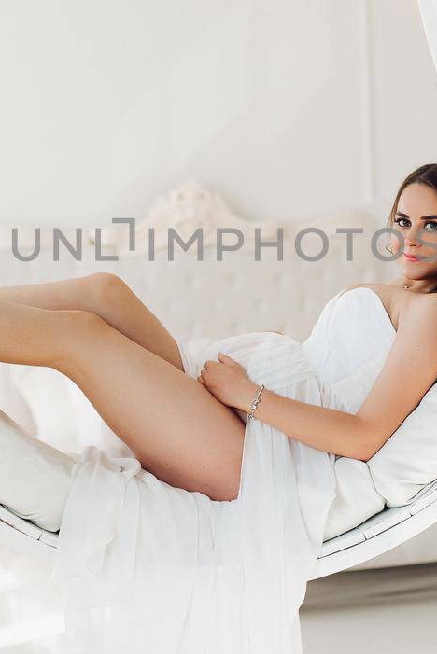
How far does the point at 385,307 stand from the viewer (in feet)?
10.0

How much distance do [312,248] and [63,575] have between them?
3.63 m

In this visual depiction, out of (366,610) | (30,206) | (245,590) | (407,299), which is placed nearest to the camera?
(245,590)

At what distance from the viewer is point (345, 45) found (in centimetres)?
605

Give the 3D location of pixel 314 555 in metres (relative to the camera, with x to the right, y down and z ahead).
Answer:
(0.16, 0.39, 2.45)

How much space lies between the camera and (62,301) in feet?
9.46

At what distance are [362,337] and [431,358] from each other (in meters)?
0.43

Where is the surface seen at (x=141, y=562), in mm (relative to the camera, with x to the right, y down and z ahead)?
(-131, 399, 2424)

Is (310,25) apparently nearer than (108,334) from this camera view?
No

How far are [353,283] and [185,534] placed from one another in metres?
3.58

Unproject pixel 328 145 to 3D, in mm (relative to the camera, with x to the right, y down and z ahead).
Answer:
(474, -786, 6043)

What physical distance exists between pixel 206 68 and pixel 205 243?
29.6 inches

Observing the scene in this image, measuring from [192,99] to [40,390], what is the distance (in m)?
1.49

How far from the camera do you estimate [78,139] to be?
579cm

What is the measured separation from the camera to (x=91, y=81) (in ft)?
19.0

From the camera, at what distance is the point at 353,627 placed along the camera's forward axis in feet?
13.9

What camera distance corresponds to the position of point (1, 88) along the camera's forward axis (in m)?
5.71

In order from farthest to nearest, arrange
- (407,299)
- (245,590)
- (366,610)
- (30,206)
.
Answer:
(30,206)
(366,610)
(407,299)
(245,590)

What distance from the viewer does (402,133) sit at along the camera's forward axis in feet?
20.1

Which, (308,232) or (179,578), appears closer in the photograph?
(179,578)

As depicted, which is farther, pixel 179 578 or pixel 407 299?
pixel 407 299

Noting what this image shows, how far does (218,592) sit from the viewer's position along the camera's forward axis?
242 centimetres

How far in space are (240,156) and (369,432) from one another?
3517 mm
